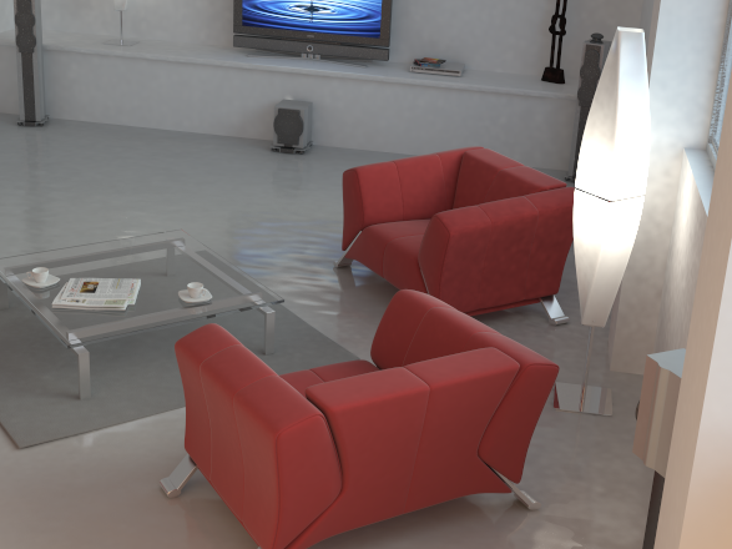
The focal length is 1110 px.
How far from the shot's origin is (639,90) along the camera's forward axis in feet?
15.4

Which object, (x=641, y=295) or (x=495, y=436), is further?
(x=641, y=295)

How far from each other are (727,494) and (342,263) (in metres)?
4.26

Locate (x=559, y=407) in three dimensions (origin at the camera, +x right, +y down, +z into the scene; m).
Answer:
(0.91, 0.63, 5.21)

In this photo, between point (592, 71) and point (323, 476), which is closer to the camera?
point (323, 476)

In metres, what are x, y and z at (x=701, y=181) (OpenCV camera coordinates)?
(1.42, -0.39, 4.61)

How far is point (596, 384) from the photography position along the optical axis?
5.46 metres

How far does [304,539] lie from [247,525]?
0.24 metres

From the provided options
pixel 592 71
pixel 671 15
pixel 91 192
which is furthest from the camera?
pixel 592 71

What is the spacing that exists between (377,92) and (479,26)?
110 cm

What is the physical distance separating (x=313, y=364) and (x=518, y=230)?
1.30m

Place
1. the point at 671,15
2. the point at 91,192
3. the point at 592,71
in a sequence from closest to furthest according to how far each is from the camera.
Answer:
the point at 671,15
the point at 91,192
the point at 592,71

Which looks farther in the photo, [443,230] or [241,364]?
[443,230]

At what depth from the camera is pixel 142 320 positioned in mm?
5226

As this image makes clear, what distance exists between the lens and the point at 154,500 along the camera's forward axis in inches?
172

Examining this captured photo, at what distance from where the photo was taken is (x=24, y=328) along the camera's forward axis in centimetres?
574

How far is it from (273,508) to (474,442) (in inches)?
30.9

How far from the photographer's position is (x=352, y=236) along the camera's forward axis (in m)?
6.49

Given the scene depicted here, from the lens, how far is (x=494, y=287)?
19.4 ft

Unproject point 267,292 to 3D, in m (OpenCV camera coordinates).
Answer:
(-0.49, 0.09, 5.60)

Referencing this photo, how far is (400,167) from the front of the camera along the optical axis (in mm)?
6471

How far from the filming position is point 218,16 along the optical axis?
9.74 m

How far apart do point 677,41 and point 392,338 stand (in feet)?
6.26
